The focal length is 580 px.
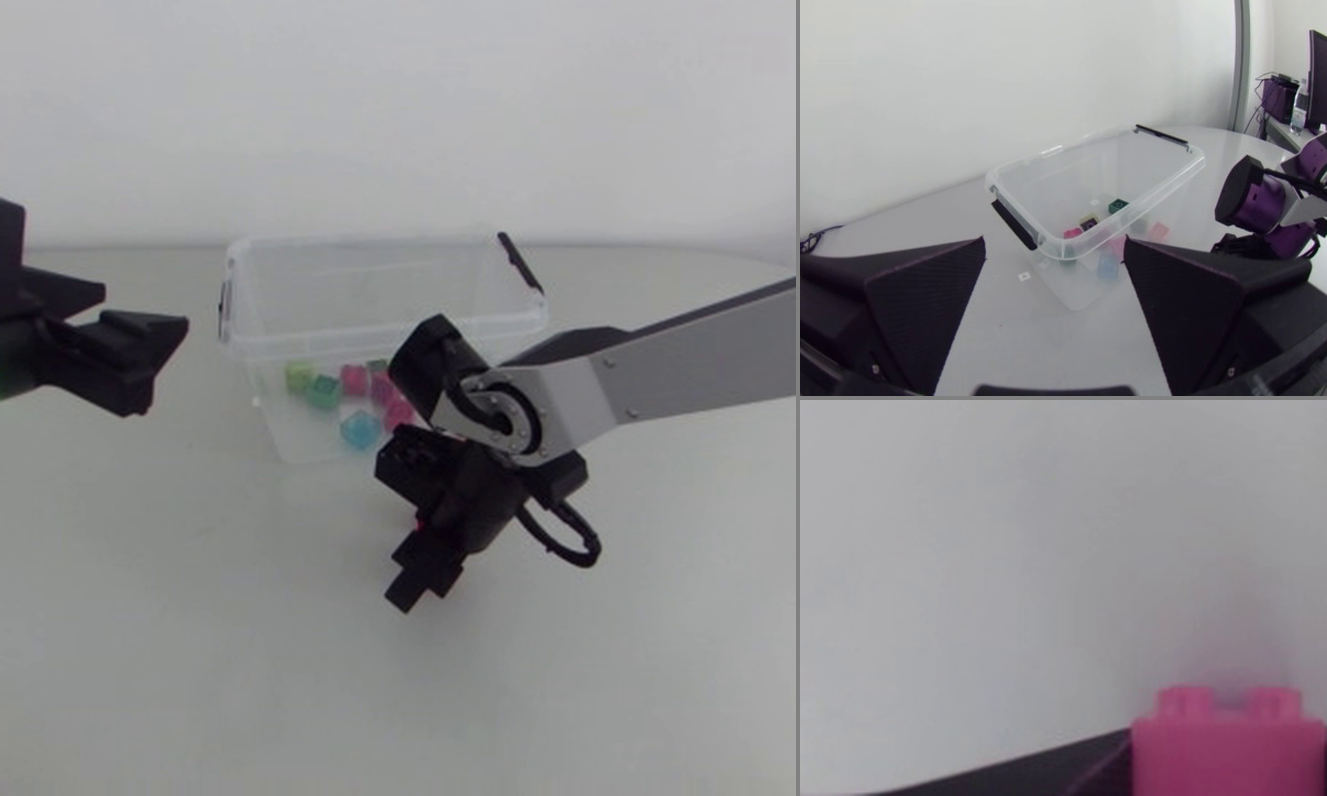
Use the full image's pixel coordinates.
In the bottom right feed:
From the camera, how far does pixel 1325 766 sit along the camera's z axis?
3.18 inches

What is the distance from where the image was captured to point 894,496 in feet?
0.484

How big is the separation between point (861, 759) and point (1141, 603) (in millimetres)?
87

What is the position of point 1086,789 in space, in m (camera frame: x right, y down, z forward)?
(0.002, 0.024, 0.069)

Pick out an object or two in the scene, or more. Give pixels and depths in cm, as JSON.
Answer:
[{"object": "pink-red duplo brick", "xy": [1227, 764], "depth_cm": 8.7}]

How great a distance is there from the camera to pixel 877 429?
0.152 metres

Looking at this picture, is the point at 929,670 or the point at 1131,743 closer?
the point at 1131,743

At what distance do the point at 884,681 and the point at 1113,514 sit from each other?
7.2 centimetres

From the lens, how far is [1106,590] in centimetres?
12.7

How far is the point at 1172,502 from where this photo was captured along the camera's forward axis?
0.406 ft

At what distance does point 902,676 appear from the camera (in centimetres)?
14.2

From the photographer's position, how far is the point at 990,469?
0.139m

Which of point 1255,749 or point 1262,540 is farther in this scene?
point 1262,540

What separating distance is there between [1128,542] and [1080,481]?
1.9cm

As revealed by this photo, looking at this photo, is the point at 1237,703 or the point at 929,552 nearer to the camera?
the point at 1237,703

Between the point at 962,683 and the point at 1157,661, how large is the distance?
0.047 m

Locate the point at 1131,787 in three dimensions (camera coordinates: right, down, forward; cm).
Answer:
(1.0, 3.1, 9.0)

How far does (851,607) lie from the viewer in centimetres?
14.9
